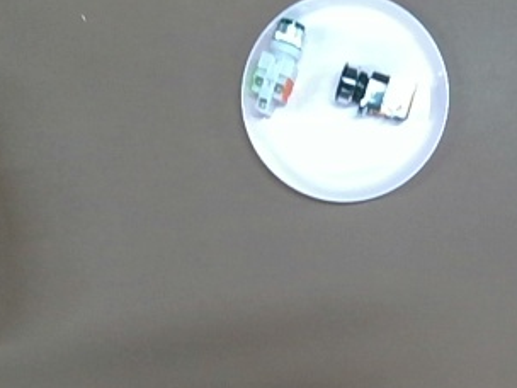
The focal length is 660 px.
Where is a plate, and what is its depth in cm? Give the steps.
Position in the image: (332, 152)
Edge pixels: (242, 96), (448, 96)
Span in pixels = 448 − 242 = 206 px
Real span ≈ 18.3 cm
Depth = focal length × real span / span in pixels = 660 × 18.3 / 206 = 58.6 cm
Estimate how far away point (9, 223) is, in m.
0.620
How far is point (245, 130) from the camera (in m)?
0.606
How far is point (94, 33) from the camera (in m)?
0.601
